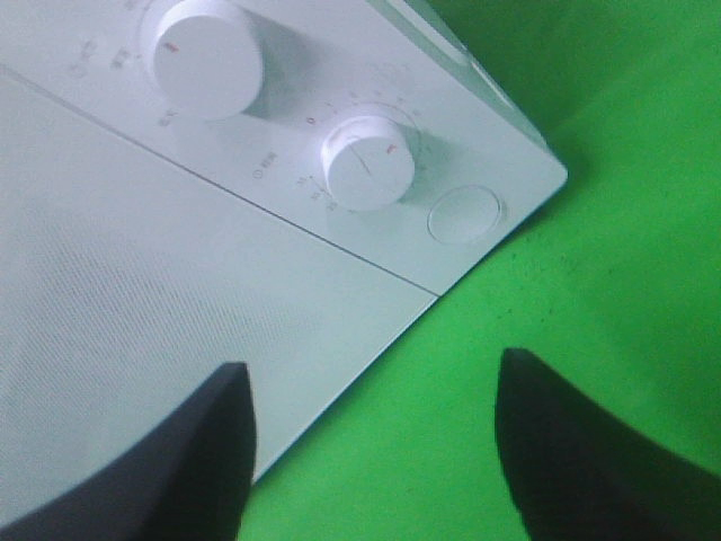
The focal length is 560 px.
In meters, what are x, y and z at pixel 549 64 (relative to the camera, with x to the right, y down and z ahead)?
(0.112, -0.111, 0.338)

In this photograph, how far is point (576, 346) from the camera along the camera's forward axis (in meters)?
0.236

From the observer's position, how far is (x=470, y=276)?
30.0 cm

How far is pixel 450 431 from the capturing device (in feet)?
0.878

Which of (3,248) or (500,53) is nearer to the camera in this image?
(3,248)

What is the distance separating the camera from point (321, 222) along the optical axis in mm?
252

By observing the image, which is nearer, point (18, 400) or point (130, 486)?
point (130, 486)

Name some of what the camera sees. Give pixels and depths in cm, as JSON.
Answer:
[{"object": "flat round button", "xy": [462, 213], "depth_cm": 26.1}]

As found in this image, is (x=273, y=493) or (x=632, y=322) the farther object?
(x=273, y=493)

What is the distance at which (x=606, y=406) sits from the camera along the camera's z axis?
0.215m

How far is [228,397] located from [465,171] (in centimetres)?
17.8

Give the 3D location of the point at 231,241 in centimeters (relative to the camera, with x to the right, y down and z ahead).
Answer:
(-5.8, -0.4, 25.3)

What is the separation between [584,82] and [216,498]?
29.1cm

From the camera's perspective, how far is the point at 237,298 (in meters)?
0.275

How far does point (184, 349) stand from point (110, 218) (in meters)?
0.084

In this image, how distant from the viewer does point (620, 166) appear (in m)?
0.262

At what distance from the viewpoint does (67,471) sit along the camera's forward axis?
0.326m

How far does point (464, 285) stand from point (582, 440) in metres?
0.218
